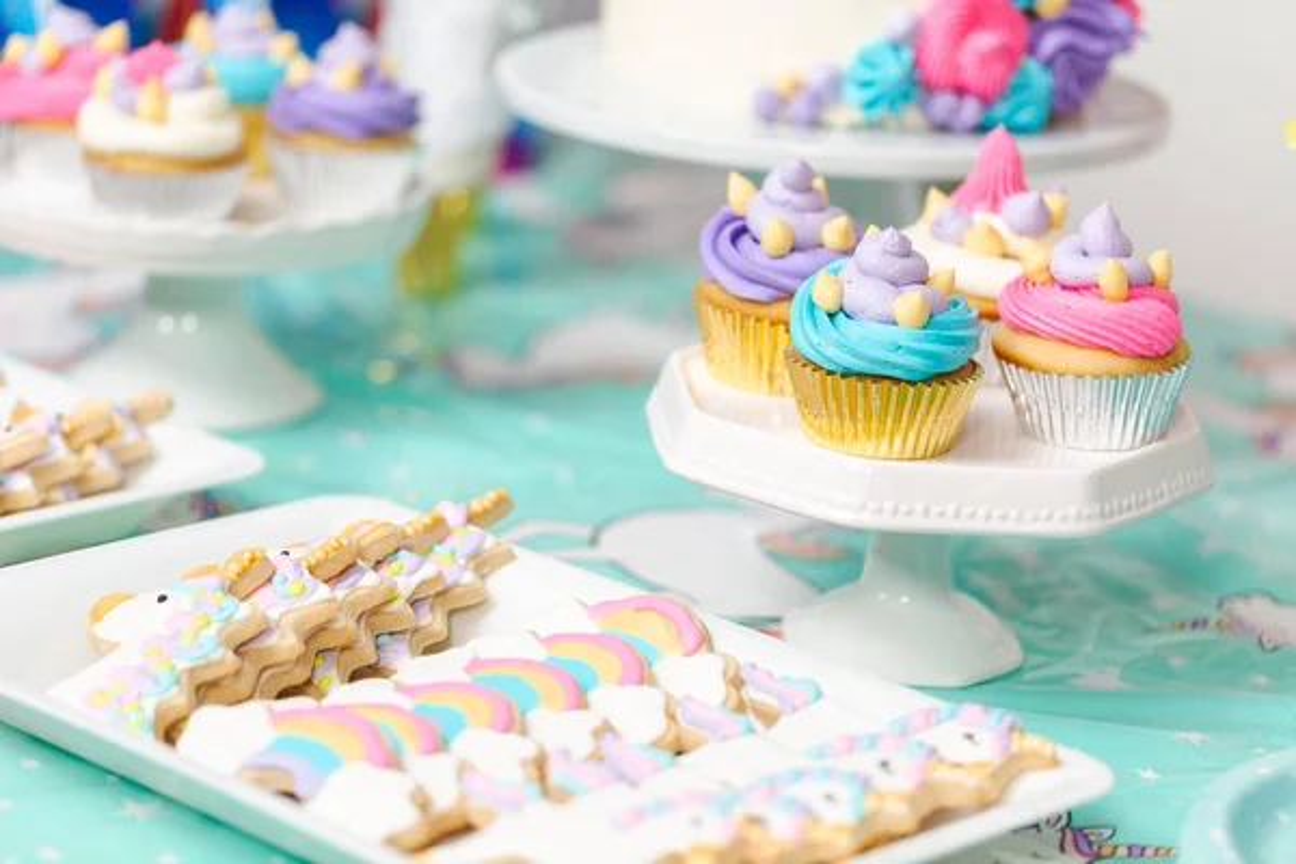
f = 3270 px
[INFO] the white cake stand @ x=748, y=141 z distance from camera (inches): 53.7
[INFO] the cupcake with purple frosting @ x=763, y=271 distance from the cupcake with blue frosting @ x=882, y=353 (inches): 4.0
[INFO] the cupcake with blue frosting @ x=882, y=353_width (inches): 2.6
[INFO] estimated depth of the cupcake with purple frosting @ x=763, y=271 (inches): 47.2
[INFO] distance camera to the gold foil cupcake liner @ x=882, y=411 (inches): 44.1
[INFO] the white cake stand @ x=748, y=141 or the cupcake with purple frosting @ x=763, y=271 larger: white cake stand
[INFO] distance from camera to the cupcake with blue frosting @ x=882, y=353 (inches): 43.7
